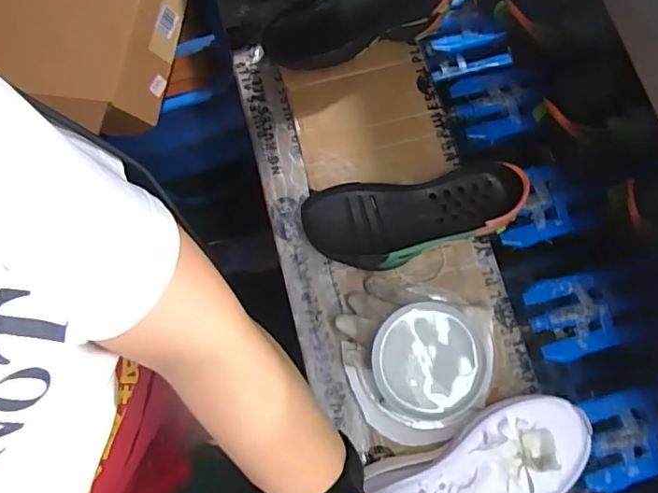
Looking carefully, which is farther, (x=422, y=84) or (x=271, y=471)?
(x=422, y=84)

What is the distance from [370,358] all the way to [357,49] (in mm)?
349

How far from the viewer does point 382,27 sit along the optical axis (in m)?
0.599

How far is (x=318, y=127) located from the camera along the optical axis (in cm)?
64.4

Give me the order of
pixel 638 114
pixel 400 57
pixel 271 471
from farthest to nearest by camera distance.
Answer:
pixel 400 57 > pixel 638 114 > pixel 271 471

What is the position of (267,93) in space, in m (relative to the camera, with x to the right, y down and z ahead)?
(-0.078, -0.195, 0.663)

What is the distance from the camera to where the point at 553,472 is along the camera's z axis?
0.496m

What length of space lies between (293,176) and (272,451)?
15.04 inches

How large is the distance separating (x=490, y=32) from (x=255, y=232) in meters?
0.781

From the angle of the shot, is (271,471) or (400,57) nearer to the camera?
(271,471)

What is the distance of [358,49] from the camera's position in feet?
1.992

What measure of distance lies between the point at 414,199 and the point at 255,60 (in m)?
0.280

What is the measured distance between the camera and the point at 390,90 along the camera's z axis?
2.134ft

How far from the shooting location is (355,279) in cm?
60.8

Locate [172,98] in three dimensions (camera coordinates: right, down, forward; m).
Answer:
(-0.268, -0.255, 0.898)

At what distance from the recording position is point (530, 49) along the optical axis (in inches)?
26.72

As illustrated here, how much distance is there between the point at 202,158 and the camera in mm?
1255

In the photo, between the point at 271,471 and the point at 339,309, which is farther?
the point at 339,309

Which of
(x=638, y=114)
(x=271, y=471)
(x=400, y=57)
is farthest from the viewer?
(x=400, y=57)

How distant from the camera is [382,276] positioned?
0.597m

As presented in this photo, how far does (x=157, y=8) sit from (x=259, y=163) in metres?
0.411

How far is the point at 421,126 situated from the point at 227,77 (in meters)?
0.410

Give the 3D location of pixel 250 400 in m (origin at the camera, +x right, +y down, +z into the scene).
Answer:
(-0.042, 0.082, 0.296)
